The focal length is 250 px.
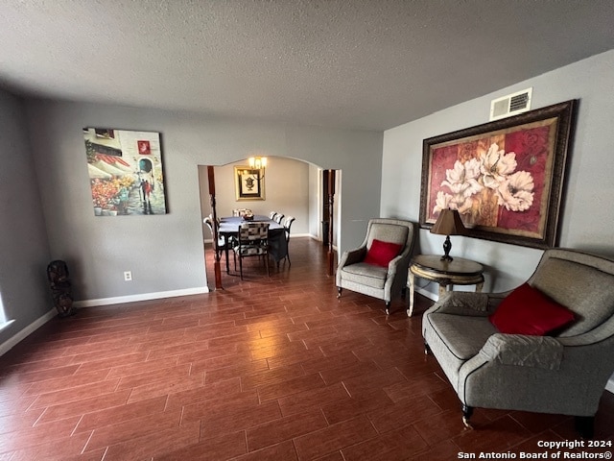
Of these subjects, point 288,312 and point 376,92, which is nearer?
point 376,92

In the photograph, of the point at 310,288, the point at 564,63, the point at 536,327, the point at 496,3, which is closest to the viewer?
the point at 496,3

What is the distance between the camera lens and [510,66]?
1.94 metres

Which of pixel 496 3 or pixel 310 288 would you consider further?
pixel 310 288

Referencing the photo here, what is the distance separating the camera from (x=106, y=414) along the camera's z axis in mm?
1610

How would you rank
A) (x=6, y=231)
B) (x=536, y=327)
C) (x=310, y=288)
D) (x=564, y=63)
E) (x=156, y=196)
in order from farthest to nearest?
(x=310, y=288) → (x=156, y=196) → (x=6, y=231) → (x=564, y=63) → (x=536, y=327)

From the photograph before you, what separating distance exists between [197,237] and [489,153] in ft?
11.4

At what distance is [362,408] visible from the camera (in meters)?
1.64

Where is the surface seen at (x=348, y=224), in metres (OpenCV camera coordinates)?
(0.67, -0.10, 4.10)

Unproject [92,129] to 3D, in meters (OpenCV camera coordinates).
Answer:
(-2.39, -1.13, 2.83)

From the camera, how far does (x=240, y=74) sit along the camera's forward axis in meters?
2.06

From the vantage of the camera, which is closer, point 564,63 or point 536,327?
point 536,327

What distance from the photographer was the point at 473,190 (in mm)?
2652

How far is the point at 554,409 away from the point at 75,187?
4529mm

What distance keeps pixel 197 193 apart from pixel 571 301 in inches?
143

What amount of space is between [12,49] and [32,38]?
0.91 feet

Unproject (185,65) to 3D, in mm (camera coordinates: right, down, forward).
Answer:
(-915, -1241, 1914)

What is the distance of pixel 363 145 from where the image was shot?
3.97m

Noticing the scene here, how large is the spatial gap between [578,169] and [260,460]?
2.88 meters

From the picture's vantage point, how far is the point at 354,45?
5.42ft

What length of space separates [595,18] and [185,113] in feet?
11.6

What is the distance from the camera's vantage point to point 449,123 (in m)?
2.92

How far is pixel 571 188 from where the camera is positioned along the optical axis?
6.39ft
